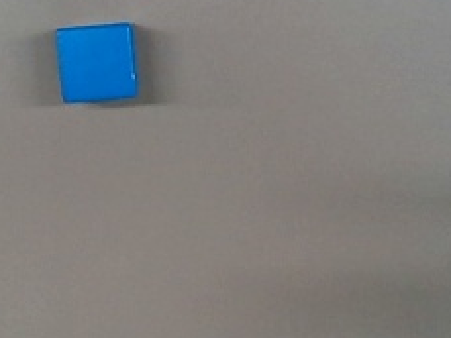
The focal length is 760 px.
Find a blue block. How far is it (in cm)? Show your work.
Location: (99, 63)
Endpoints: (58, 68), (140, 60)
Apparent span = √((140 − 58)² + (68 − 60)²) = 82 px
True span ≈ 5.5 cm
Distance = focal length × true span ÷ apparent span = 760 × 5.5 ÷ 82 = 51.0 cm
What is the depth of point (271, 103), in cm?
55.6
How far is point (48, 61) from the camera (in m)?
0.551
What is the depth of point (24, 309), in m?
0.587
